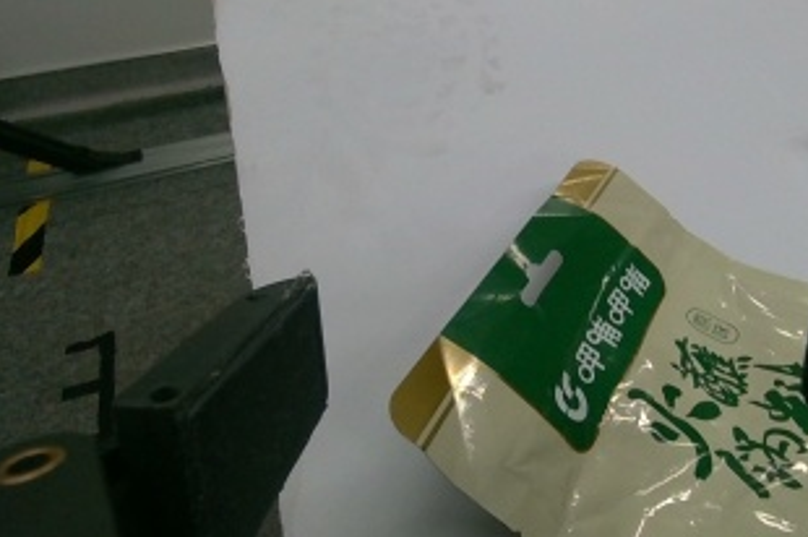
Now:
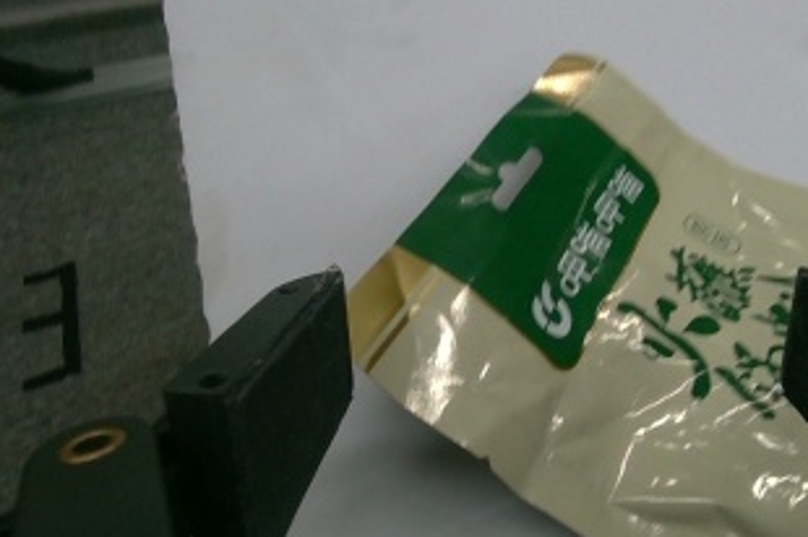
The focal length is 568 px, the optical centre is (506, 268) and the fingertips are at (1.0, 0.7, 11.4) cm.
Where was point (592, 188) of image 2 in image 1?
[606, 284]
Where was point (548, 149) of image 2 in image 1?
[568, 249]
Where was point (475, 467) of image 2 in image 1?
out of view
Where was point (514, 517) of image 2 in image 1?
out of view
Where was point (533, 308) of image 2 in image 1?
[555, 395]
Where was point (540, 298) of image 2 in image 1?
[561, 386]
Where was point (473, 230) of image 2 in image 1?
[503, 324]
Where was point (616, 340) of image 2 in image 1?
[627, 424]
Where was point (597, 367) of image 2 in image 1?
[610, 449]
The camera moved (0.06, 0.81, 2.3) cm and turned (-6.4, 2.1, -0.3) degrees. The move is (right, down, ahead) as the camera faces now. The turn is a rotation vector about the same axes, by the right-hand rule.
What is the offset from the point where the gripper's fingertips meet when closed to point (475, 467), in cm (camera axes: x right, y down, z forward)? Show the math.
Match in image 1: out of view, so can't triangulate
Depth ≈ 12.9 cm
Right of the camera = (x − centre x) × depth ÷ focal length = (475 − 506) × 12.9 ÷ 568 = -0.7 cm
Down from the camera = (y − centre y) × depth ÷ focal length = (467 − 268) × 12.9 ÷ 568 = 4.5 cm
From the fingertips = (right, down, depth) − fingertips = (-0.7, 4.5, 12.9) − (1.0, 0.7, 11.4) = (-1.7, 3.8, 1.5) cm
Is that point where the fingertips would close? no
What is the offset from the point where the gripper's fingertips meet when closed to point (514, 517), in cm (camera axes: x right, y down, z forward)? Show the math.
Match in image 1: out of view, so can't triangulate
Depth ≈ 12.4 cm
Right of the camera = (x − centre x) × depth ÷ focal length = (514 − 506) × 12.4 ÷ 568 = 0.2 cm
Down from the camera = (y − centre y) × depth ÷ focal length = (517 − 268) × 12.4 ÷ 568 = 5.4 cm
From the fingertips = (right, down, depth) − fingertips = (0.2, 5.4, 12.4) − (1.0, 0.7, 11.4) = (-0.8, 4.7, 1.0) cm
Is that point where the fingertips would close? no
